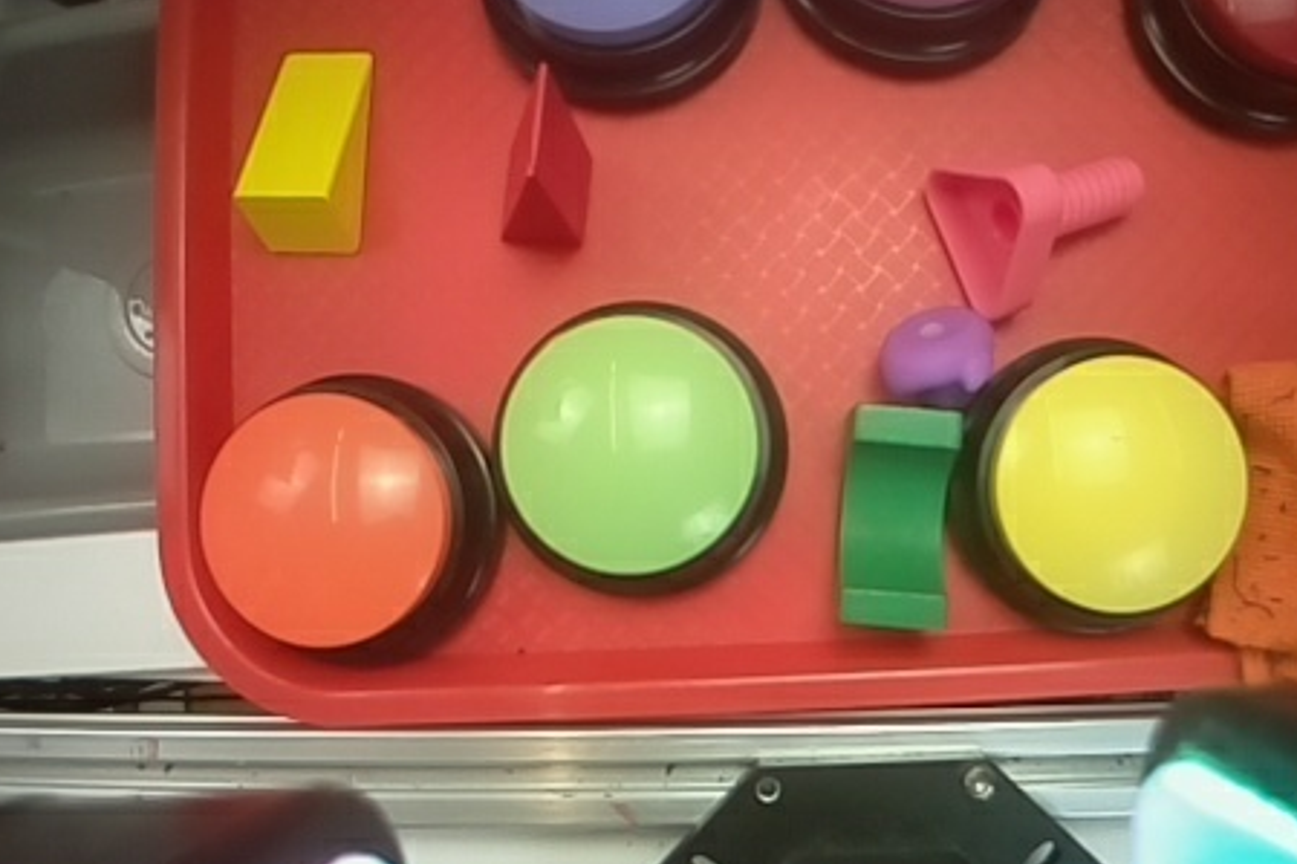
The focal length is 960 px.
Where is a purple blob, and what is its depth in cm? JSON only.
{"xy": [934, 356], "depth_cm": 26.9}
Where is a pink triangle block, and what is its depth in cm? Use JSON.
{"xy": [1003, 232], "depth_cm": 27.2}
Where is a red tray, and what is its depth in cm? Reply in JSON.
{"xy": [778, 668], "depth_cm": 28.5}
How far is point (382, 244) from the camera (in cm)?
29.8
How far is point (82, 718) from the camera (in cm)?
29.1
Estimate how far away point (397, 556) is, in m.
0.26
